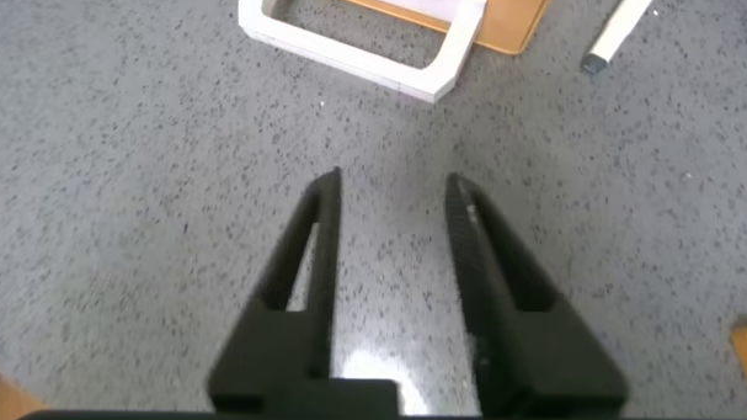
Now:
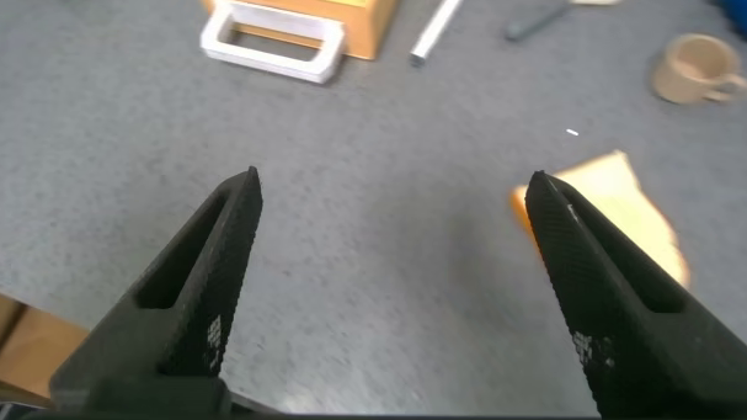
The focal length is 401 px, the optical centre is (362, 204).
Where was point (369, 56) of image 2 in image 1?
[515, 49]
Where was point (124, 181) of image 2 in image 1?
[134, 224]
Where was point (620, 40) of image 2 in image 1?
out of view
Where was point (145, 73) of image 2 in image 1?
[156, 47]
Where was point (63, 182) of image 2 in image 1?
[52, 215]
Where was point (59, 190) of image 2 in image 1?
[48, 226]
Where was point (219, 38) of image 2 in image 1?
[266, 8]
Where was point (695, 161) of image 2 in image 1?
out of view
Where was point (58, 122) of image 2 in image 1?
[39, 119]
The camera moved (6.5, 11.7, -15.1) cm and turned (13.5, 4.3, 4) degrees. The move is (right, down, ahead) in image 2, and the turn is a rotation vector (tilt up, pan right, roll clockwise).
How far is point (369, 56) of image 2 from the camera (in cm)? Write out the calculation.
Match in image 1: (515, 49)
Lens distortion: small
Without the rotation = (515, 49) rotated by (-13.5, -4.3, -4) degrees = (466, 144)
Parallax in x = 466 - 369 = 97 px
Pixels from centre = 466 - 362 = 104 px
Depth = (focal length × move right - pixels from centre × move ahead) / parallax = (401 × 6.5 - 104 × (-15.1)) / 97 = (2606.5 - (-1570.4)) / 97 = 4176.9 / 97 = 43.1 cm
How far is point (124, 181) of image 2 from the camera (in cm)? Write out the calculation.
Match in image 1: (134, 224)
Lens distortion: small
Without the rotation = (134, 224) rotated by (-13.5, -4.3, -4) degrees = (86, 344)
Parallax in y = 344 - 181 = 163 px
Pixels from centre = 344 - 204 = 140 px
Depth = (focal length × move down - pixels from centre × move ahead) / parallax = (401 × 11.7 - 140 × (-15.1)) / 163 = (4691.7 - (-2114)) / 163 = 6805.7 / 163 = 41.8 cm
